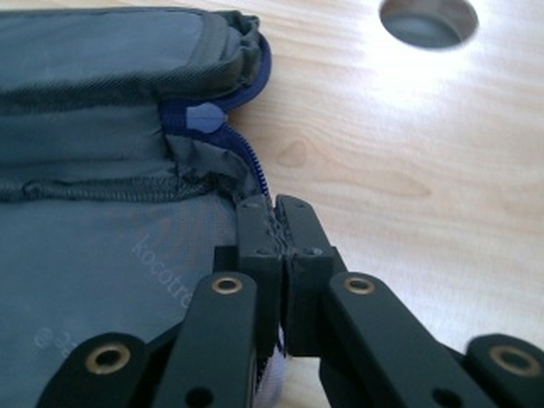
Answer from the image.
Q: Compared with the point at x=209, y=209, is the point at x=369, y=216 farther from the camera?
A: Yes
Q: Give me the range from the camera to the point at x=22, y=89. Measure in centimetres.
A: ~10.8 centimetres
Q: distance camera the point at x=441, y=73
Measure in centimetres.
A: ~18.5 centimetres
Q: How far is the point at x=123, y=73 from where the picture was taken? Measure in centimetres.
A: ~10.9 centimetres
